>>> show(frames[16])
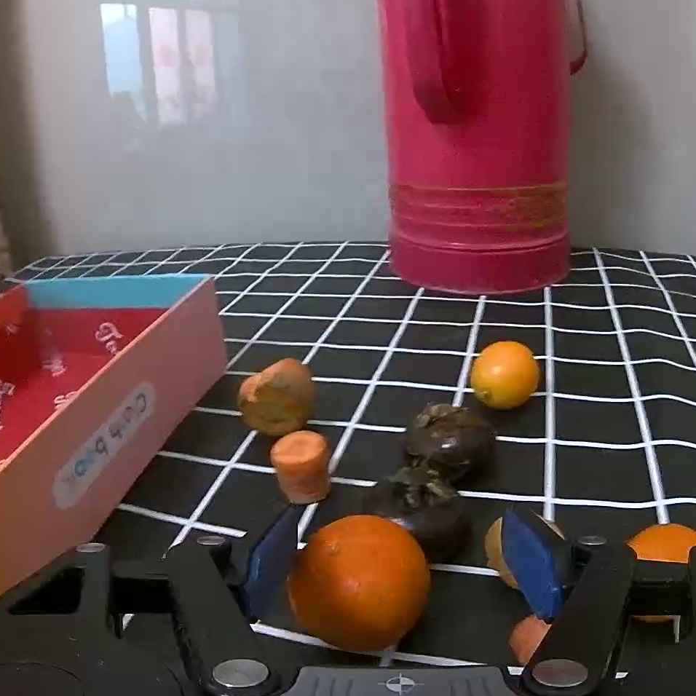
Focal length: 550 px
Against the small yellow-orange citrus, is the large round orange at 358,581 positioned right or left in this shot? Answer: Left.
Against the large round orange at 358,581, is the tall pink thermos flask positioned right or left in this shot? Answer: Right.
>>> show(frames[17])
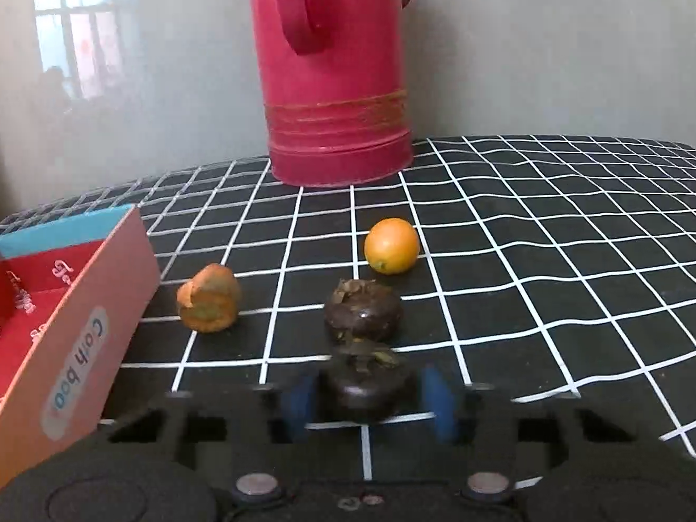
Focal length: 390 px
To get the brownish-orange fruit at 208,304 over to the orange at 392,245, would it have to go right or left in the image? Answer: Right.
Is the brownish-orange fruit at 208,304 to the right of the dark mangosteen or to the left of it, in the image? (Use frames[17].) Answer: Left.
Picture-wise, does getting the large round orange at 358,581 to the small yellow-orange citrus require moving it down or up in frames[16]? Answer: Up.
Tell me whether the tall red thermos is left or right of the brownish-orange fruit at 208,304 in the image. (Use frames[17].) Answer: Right.
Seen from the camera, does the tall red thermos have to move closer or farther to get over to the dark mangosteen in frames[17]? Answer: Closer.
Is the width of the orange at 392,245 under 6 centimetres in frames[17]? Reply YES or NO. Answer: YES.
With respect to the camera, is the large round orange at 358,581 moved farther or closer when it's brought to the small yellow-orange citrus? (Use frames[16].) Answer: Farther.
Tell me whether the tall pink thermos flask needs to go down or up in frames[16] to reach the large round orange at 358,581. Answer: Down.
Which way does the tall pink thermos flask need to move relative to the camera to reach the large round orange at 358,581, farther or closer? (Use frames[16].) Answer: Closer.
